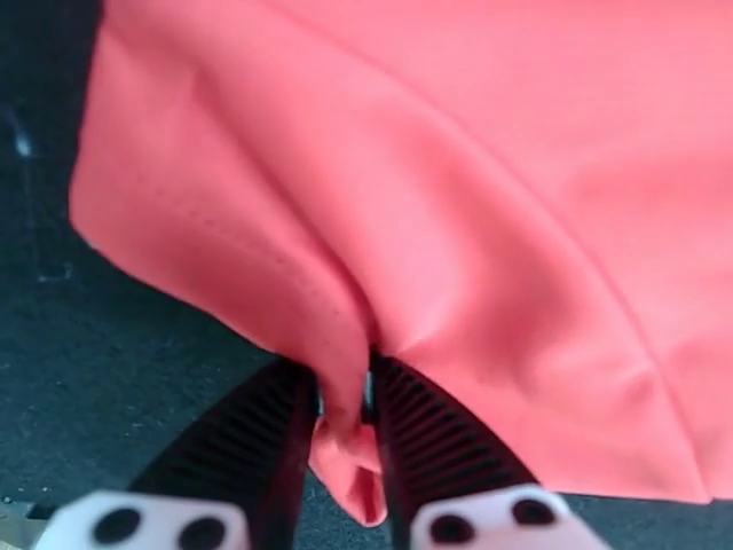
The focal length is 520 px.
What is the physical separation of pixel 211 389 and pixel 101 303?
3.3 cm

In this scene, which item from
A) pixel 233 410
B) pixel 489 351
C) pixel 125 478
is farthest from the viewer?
pixel 125 478

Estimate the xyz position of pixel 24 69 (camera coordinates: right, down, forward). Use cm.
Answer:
(-5.2, -3.1, 8.1)

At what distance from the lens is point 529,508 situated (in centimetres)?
7.8

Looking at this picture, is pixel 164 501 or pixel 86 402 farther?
pixel 86 402

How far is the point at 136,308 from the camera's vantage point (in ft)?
0.369

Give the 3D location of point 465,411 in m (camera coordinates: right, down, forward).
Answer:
(0.020, 0.027, 0.099)

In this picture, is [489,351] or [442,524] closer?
[442,524]

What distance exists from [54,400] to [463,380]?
0.110 m

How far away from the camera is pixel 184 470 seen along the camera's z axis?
0.276ft

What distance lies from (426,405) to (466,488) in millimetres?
22

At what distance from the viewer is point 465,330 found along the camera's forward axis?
0.406 feet

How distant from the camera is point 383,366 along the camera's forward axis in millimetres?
115

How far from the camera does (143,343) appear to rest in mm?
120

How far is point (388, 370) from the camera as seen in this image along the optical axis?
0.371 feet

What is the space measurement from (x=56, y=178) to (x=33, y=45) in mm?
23

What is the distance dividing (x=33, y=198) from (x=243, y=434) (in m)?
0.058

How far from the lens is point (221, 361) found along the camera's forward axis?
0.122 m

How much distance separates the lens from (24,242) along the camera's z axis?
0.343 feet

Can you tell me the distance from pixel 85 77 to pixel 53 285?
5.0 centimetres

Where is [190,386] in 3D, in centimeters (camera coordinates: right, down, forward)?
(-4.2, 2.9, 12.8)

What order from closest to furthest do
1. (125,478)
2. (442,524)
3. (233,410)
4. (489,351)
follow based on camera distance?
(442,524) → (233,410) → (489,351) → (125,478)

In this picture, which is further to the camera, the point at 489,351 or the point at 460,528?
the point at 489,351
